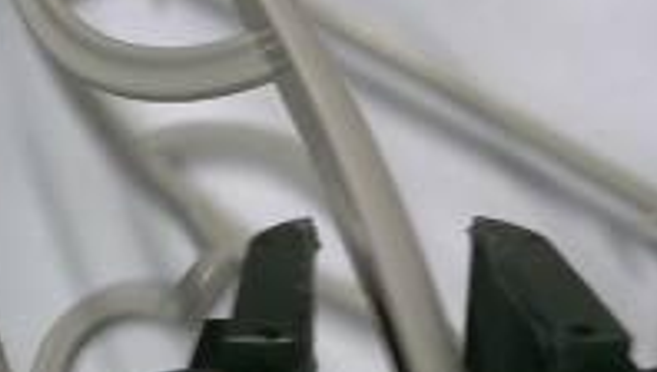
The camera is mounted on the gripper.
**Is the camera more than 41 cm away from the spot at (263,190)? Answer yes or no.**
No.

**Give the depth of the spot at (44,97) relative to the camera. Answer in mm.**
Approx. 301 mm.

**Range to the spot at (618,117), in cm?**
Approx. 28.6 cm.

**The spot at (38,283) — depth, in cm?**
Approx. 25.5 cm.

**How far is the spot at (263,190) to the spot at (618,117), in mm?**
Approx. 143 mm.

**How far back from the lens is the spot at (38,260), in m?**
Approx. 0.260 m.

